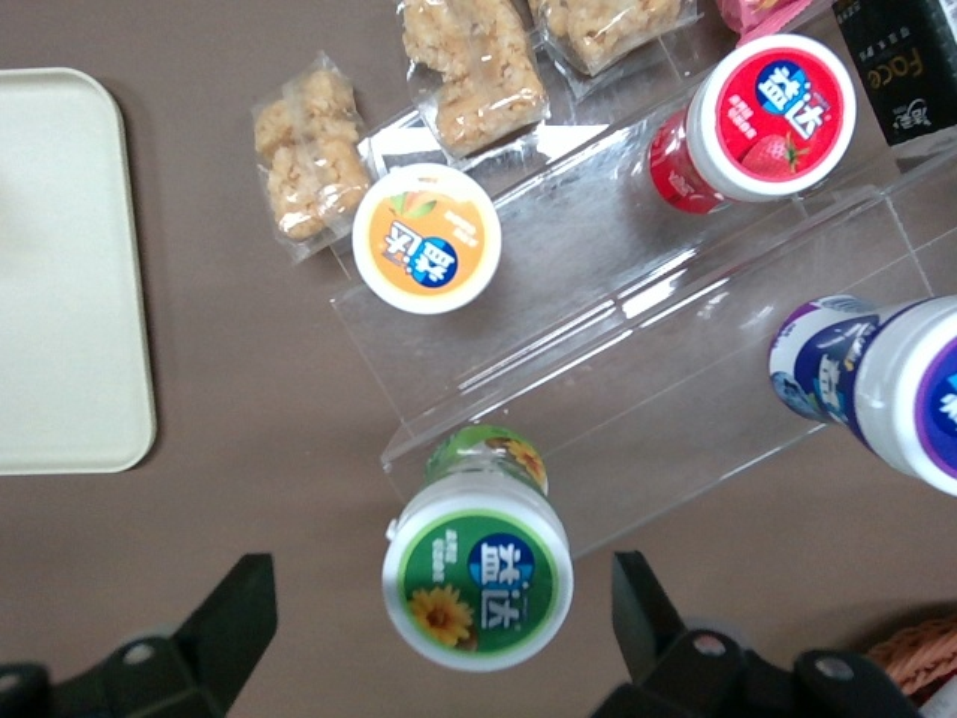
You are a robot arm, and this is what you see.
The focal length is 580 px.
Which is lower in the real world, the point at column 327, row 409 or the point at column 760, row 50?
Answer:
The point at column 327, row 409
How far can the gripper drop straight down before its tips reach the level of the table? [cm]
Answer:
23.8 cm
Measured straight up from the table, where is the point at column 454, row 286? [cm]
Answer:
17.1 cm
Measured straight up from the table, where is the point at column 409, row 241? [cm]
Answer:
17.3 cm
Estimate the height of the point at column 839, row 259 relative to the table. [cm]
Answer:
15.0 cm
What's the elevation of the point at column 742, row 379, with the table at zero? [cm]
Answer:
14.8 cm
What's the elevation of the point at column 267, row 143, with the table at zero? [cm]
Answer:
3.6 cm
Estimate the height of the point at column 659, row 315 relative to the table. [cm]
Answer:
14.7 cm
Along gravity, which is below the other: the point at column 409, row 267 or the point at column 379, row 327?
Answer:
The point at column 379, row 327
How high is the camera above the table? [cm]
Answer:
38.4 cm
